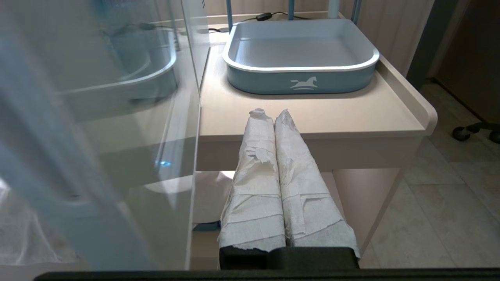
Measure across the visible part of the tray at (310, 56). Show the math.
Physical span ≈ 33.2 cm
Endpoints: (224, 60), (379, 54)
Span in the image = √((379 − 224)² + (60 − 54)²) = 155 px
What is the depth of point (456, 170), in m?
1.471
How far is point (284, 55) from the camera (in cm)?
70.9
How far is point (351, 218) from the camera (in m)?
0.816
